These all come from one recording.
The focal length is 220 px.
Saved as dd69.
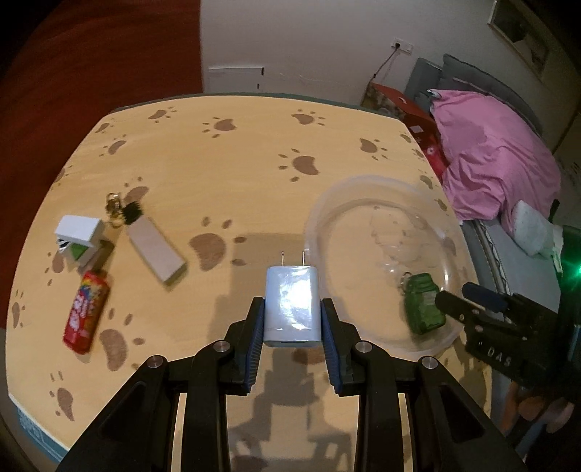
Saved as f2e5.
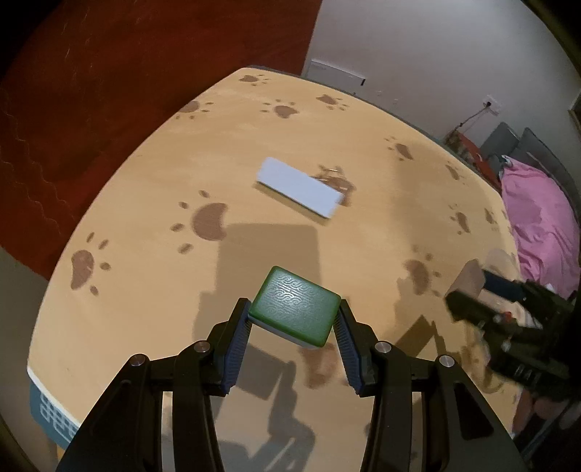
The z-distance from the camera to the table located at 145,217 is 19.7cm.
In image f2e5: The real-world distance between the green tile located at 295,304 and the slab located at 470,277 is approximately 16.1cm.
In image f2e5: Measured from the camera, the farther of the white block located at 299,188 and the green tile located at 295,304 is the white block.
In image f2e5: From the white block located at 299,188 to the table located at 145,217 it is 16.5cm.
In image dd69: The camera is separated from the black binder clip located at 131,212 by 21.2cm.
